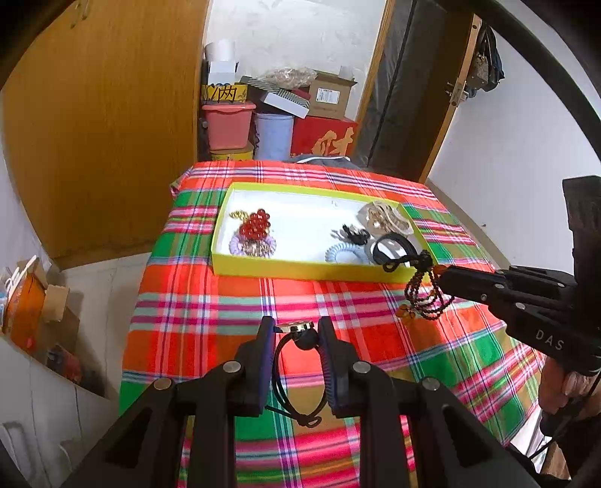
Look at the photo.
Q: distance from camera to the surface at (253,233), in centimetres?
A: Estimated at 26.0 centimetres.
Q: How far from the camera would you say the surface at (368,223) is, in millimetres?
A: 340 millimetres.
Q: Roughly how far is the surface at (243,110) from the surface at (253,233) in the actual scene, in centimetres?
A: 78.8 centimetres or so.
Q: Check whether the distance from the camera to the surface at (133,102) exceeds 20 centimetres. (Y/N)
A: Y
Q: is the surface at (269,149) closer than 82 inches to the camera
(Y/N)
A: Y
